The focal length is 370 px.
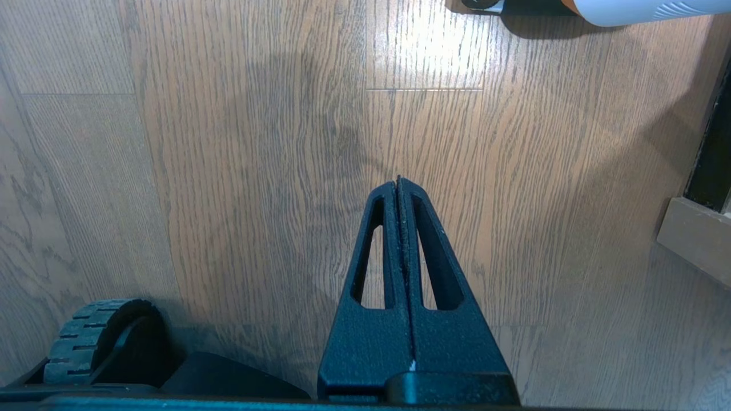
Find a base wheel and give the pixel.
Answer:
[102,337]

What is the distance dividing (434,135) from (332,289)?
236mm

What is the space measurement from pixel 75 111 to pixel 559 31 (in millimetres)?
533

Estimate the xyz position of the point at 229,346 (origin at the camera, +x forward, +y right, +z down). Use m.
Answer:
(0.517, -0.192, 0.202)

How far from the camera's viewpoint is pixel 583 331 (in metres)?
0.518

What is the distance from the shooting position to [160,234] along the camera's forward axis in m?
0.458

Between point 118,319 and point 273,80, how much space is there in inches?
12.89

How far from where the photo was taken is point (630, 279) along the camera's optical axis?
488mm

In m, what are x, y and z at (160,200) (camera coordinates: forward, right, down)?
(0.442, -0.246, -0.006)

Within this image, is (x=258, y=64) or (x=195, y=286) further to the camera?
(x=195, y=286)

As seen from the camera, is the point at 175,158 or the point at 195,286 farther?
the point at 195,286

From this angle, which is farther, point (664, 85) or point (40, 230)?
point (40, 230)

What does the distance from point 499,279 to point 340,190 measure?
9.56 inches

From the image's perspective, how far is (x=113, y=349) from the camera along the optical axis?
406mm

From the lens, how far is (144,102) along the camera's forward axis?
40.2 centimetres

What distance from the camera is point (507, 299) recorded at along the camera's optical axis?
49.6cm

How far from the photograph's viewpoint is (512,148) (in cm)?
42.1

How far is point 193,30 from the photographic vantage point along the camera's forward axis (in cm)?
37.7
